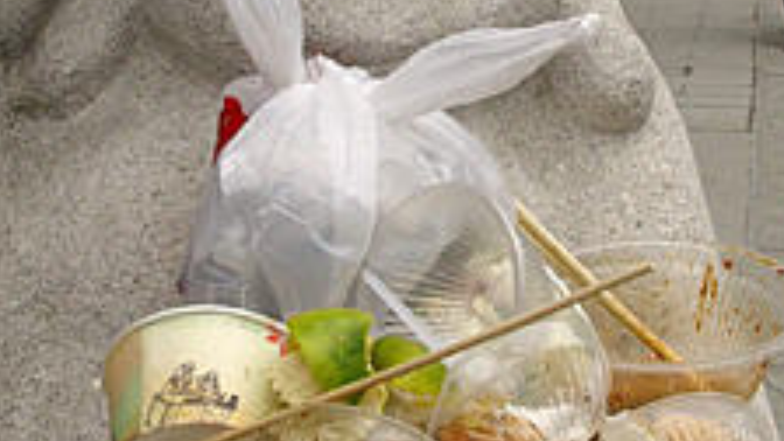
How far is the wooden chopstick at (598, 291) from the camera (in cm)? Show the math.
Opposite edges: (516, 218), (681, 359)
True size ≈ 22.3 cm
Size in the image = √((681 − 516)² + (359 − 218)²) = 217 px
Focal length ≈ 1930 px
Distance = focal length × true size / size in the image = 1930 × 22.3 / 217 = 198.3 cm
